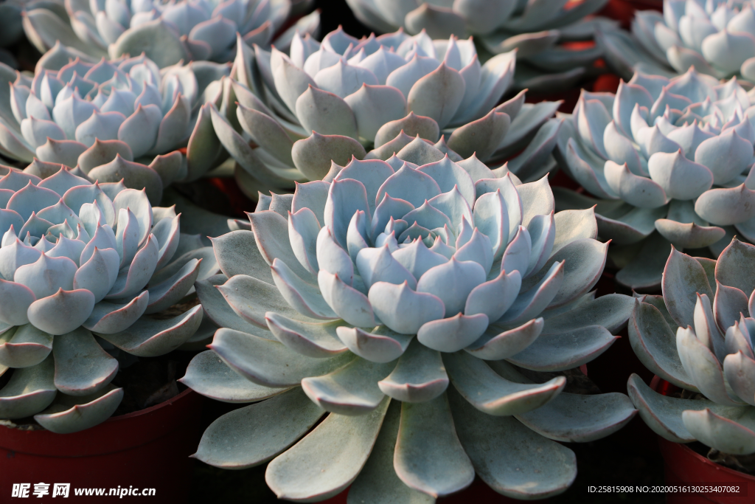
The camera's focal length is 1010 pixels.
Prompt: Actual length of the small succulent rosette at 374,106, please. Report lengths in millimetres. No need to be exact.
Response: approximately 115mm

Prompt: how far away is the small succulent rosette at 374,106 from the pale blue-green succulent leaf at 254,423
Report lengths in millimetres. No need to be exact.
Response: approximately 109mm

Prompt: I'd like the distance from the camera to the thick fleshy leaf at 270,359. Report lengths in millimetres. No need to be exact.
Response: approximately 277mm

